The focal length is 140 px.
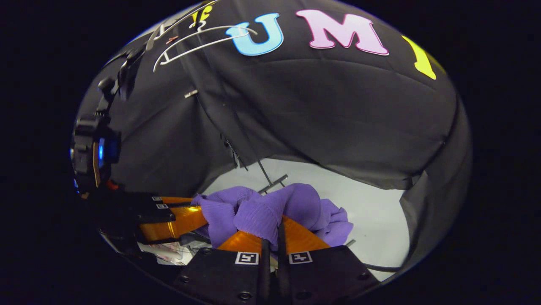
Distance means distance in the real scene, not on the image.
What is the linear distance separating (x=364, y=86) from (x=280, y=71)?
39.8 cm

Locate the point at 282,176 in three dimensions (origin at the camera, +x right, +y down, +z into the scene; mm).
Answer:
(91, 187, 1053)

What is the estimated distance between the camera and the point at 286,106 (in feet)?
2.289

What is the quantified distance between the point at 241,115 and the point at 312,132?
0.524 m

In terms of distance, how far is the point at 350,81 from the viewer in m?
0.422

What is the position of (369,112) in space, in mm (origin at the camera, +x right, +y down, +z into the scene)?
(457, -232, 479)

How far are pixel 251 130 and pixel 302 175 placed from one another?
1.847ft

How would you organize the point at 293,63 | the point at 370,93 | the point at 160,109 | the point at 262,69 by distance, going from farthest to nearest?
the point at 160,109 > the point at 262,69 > the point at 293,63 > the point at 370,93

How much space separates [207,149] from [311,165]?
3.010ft

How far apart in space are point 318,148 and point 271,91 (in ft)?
1.607

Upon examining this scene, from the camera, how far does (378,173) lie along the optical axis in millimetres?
706

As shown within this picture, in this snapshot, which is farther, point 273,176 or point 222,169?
point 222,169

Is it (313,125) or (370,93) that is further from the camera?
(313,125)

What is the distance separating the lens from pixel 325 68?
427mm

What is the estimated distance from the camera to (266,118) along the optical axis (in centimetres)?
84.5

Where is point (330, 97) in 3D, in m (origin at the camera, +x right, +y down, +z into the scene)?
(0.276, -0.310, 0.533)

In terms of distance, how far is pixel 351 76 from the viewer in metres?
0.398

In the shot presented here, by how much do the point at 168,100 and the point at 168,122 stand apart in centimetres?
18.7

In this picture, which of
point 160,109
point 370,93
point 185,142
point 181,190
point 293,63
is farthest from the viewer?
point 181,190

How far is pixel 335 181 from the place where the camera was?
91.3 centimetres

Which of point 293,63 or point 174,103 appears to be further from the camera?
point 174,103

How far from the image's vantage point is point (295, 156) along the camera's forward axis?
3.536 ft

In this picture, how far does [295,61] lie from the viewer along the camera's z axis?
45.9 cm
